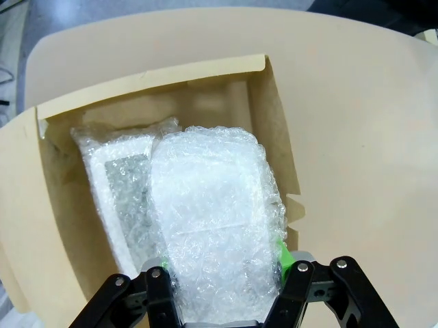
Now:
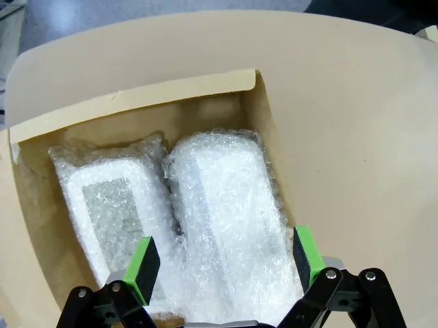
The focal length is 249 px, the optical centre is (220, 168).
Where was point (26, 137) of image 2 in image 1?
[53, 113]
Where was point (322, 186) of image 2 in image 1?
[322, 169]
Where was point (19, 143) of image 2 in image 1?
[46, 119]
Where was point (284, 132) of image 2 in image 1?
[288, 119]
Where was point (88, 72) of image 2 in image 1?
[108, 59]
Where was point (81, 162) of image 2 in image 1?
[104, 140]
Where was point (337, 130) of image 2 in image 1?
[336, 119]
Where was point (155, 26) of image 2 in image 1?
[171, 19]
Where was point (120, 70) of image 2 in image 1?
[139, 58]
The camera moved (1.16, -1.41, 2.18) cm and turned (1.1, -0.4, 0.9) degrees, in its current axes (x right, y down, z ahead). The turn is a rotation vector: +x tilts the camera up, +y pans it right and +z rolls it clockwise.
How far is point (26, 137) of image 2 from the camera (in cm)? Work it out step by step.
Same point in image 1: (53, 113)
Lens distortion: too large to triangulate
Estimated depth ≈ 13.5 cm
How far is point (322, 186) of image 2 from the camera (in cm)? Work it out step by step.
Same point in image 1: (322, 169)
Lens distortion: too large to triangulate
Estimated depth ≈ 24.1 cm
